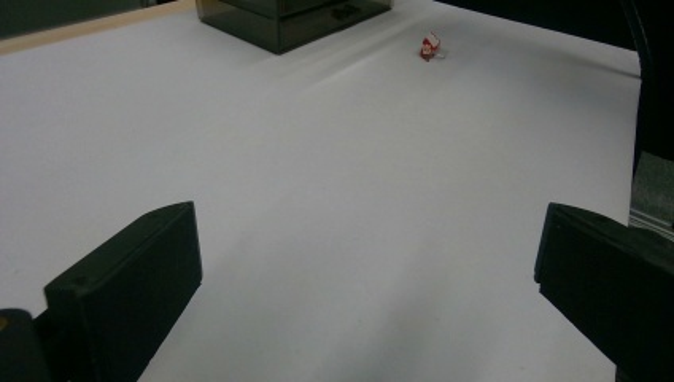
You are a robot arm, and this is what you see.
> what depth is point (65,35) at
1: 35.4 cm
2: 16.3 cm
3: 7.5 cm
1
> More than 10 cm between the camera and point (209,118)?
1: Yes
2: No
1
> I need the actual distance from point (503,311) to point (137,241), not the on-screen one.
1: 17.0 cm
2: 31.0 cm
1
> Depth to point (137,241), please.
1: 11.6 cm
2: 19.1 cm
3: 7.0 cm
3
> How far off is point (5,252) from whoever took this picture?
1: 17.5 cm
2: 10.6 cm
1
